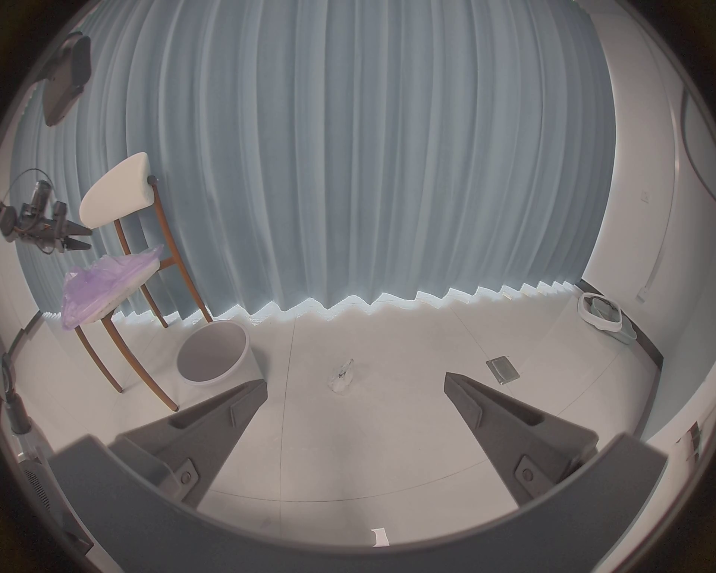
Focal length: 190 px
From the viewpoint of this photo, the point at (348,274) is 889 mm away.
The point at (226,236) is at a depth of 640 mm.
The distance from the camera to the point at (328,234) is 711 mm.
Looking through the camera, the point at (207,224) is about 649 mm away.
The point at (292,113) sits 500 mm from the camera.
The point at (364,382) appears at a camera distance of 597 mm.
